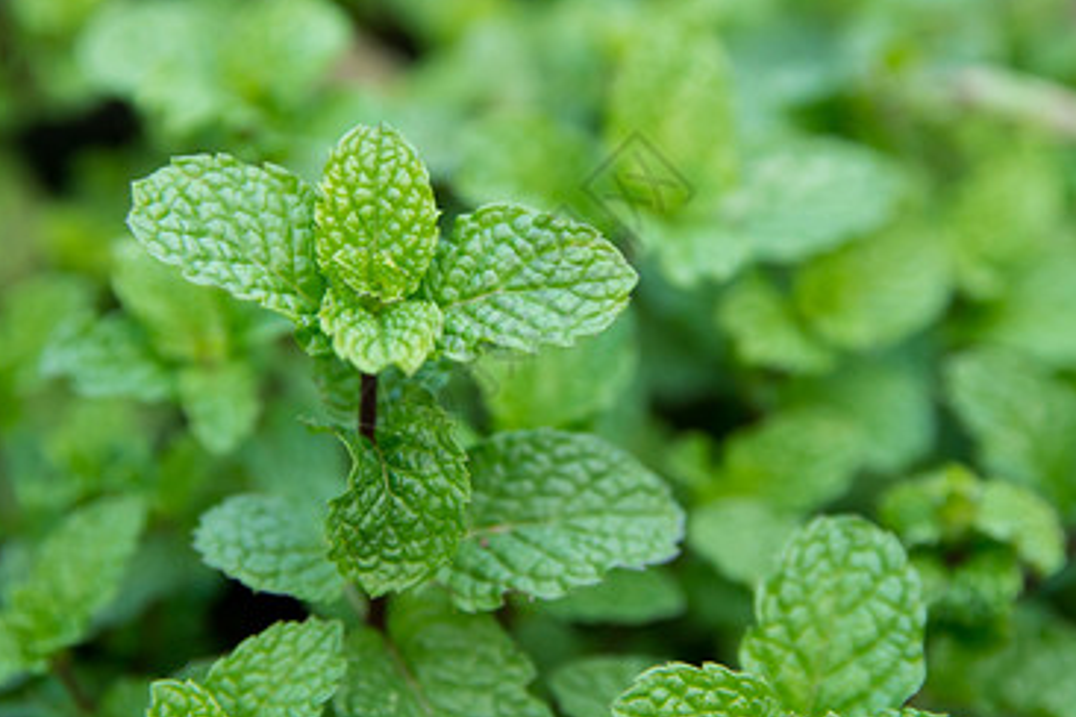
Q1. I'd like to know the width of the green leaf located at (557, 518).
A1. That'd be about 2.0 cm.

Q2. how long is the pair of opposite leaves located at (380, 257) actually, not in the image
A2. It's 6.0 cm long.

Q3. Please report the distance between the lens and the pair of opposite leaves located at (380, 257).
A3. Somewhere near 23.7 cm.

